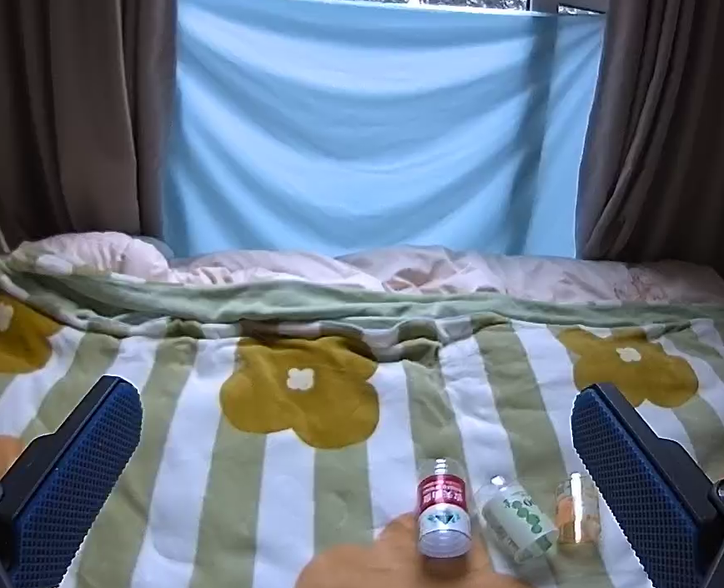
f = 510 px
Q1. Work out how far the spot at (251,495) is from the camera's viewpoint.
A1. Approximately 65.0 cm.

Q2. Nearer to camera: the spot at (69,188), or the spot at (87,369)?
A2. The spot at (87,369) is nearer.

Q3. Depth estimate for the spot at (488,531), please.
A3. About 62.1 cm from the camera.

Q4. What's the range from the camera to the spot at (518,215)?
A4. Its depth is about 134.3 cm.

Q5. I want to know how far the spot at (150,122) is from the camera.
A5. The depth is 94.3 cm.

Q6. What's the depth of the spot at (406,56) in this frame?
A6. Somewhere near 111.1 cm.

Q7. Length of the straight line joining the spot at (518,215) and the spot at (251,495)?
A7. About 102.2 cm apart.

